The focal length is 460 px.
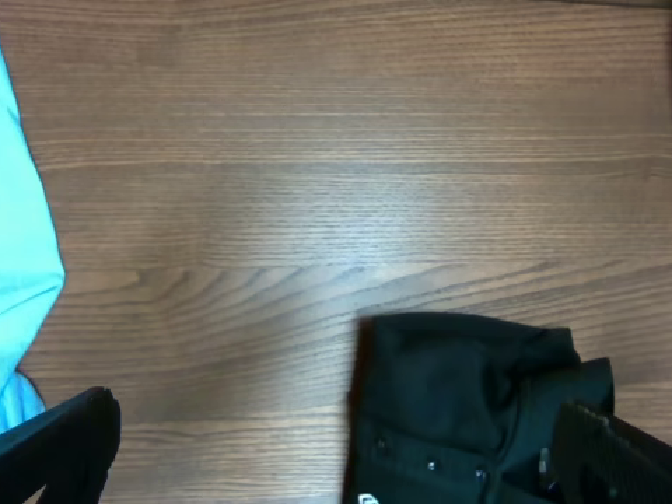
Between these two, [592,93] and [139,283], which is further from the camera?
[592,93]

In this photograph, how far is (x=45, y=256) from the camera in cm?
35.9

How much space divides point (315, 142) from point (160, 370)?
0.232 metres

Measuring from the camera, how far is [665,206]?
0.447 metres

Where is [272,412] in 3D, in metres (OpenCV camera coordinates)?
(-0.053, 0.134, 0.380)

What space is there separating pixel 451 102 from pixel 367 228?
0.144m

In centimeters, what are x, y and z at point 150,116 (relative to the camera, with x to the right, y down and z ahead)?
(-15.5, -11.3, 38.1)

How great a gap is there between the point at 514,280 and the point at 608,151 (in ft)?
0.535

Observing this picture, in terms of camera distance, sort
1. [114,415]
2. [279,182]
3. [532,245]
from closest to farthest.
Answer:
1. [114,415]
2. [279,182]
3. [532,245]

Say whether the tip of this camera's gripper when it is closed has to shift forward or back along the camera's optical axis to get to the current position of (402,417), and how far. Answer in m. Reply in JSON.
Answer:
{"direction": "forward", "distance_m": 0.256}

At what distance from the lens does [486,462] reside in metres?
0.347

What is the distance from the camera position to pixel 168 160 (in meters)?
0.381

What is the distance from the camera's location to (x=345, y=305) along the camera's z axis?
1.294ft

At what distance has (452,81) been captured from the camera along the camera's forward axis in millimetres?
422

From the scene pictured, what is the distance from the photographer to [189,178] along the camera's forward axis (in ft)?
1.256

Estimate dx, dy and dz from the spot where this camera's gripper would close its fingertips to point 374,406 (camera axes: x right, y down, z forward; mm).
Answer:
(31, 89, 266)

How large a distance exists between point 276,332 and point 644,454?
33.3 cm

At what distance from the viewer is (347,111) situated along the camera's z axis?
406 mm

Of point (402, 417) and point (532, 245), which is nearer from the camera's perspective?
point (402, 417)

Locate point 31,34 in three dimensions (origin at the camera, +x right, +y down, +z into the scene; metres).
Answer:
(-0.250, -0.179, 0.372)

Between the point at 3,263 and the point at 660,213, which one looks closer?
the point at 3,263

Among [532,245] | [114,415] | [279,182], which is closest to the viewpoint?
[114,415]

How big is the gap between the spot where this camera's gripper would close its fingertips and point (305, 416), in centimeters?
30.8

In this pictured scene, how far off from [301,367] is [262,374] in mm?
33

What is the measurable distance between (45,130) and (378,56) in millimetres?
290

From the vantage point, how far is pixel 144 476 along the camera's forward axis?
0.362m

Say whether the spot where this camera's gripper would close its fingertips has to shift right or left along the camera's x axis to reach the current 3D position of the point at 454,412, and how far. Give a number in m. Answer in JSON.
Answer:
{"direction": "right", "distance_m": 0.092}
